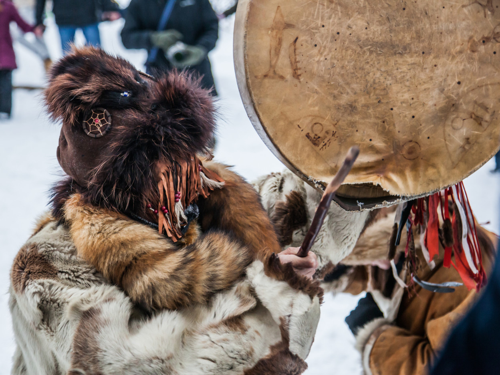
1. Find the true width of the fur hat. Give it in millimetres. Reply in plain English.
Looks like 365 millimetres.
2. Find the true width of the orange leather fringe. Give it in millimetres. Reply in plain English.
Looks like 101 millimetres.
3. Find the distance between the fur hat and the camera. Give it in millimetres. Reply in plain English.
1056 millimetres.
4. Which is at a greater distance from the camera, the wooden drumstick or the orange leather fringe? Reply in plain English.
The orange leather fringe, it's more distant.
